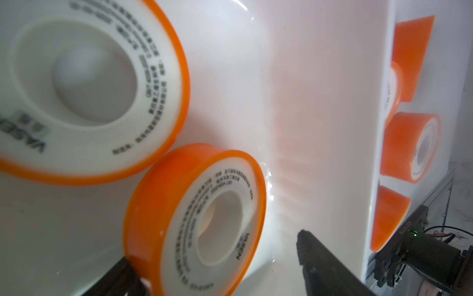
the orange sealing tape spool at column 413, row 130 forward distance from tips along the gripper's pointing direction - 86 millimeters
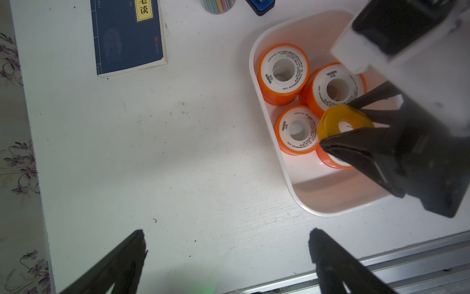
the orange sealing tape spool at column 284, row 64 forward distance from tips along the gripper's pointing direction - 202 millimeters
